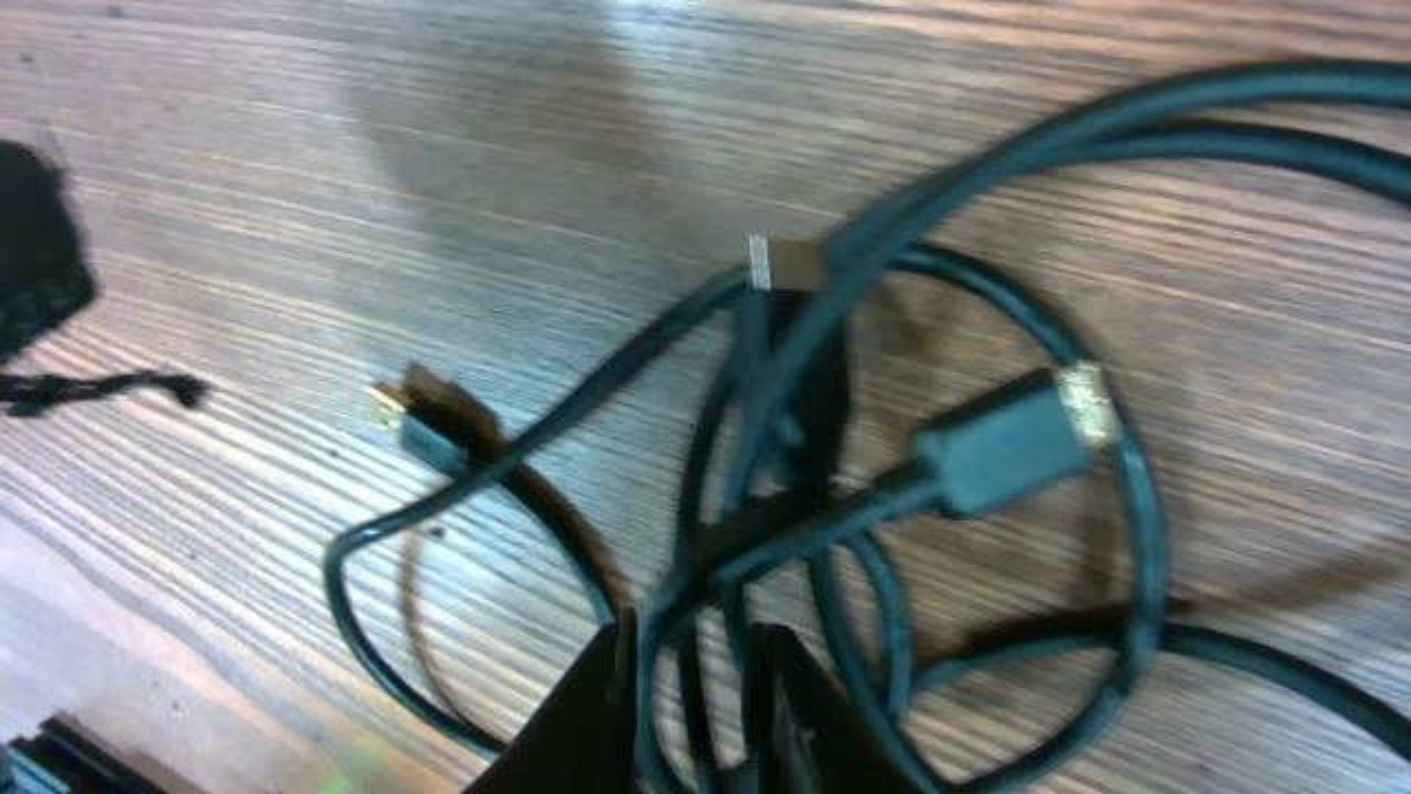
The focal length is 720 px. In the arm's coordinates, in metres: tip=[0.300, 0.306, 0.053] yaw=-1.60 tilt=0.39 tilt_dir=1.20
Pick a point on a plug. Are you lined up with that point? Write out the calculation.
Plug: pixel (1017, 440)
Going straight down, the gripper lands at: (742, 586)
Offset right in the image ≈ 0.037 m
Offset up in the image ≈ 0.027 m
Image right, in the arm's axes = (cos(yaw), sin(yaw)) = (cos(-1.60), sin(-1.60)) = (-0.029, -1.000)
Image up, in the arm's axes = (-sin(yaw), cos(yaw)) = (1.000, -0.029)
Move = offset right × image right + offset up × image up = 0.037 × (-0.029, -1.000) + 0.027 × (1.000, -0.029) = (0.026, -0.038) m
Target = tip + move = (0.300, 0.306) + (0.026, -0.038) = (0.326, 0.268) m
Length of the move = √(0.026² + (-0.038)²) = 0.046 m
Lined up (within 0.02 m)? 0.046 ≥ 0.02, so no
